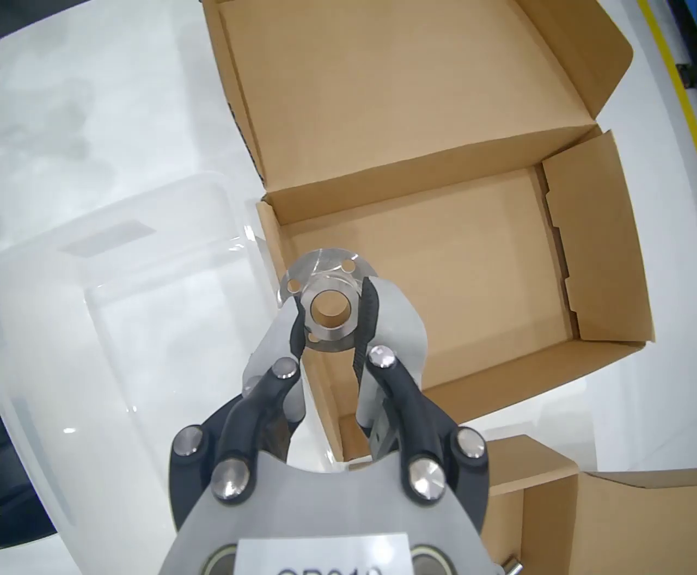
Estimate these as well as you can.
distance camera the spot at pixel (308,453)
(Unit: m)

0.264 m.

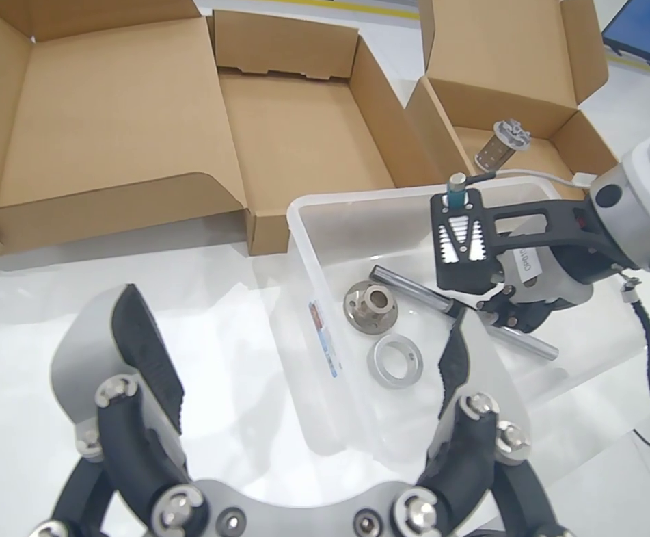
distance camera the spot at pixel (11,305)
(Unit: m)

0.239 m.

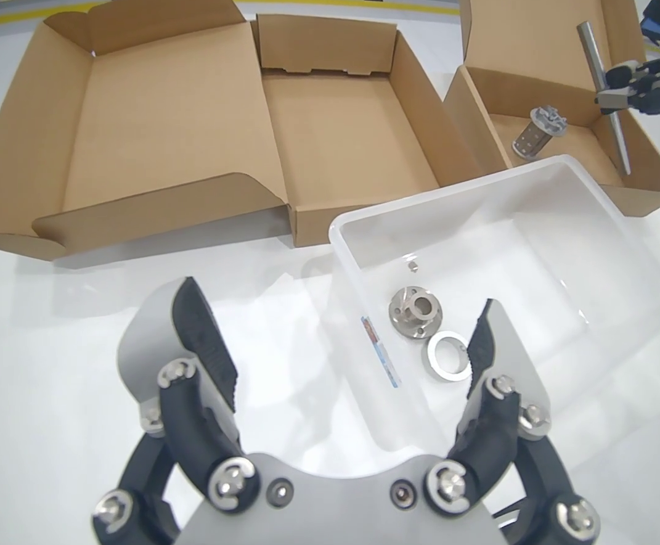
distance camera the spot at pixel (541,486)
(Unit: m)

0.068 m.

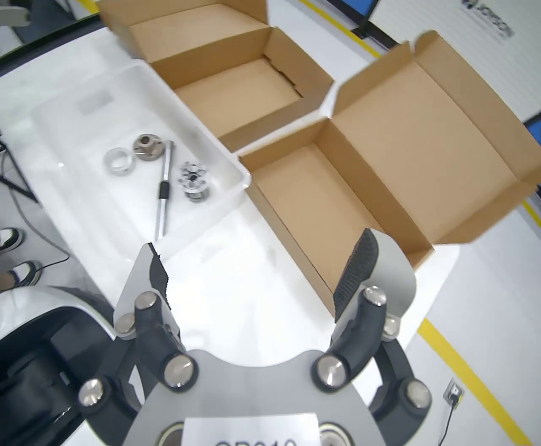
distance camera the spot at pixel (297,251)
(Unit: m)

0.319 m.

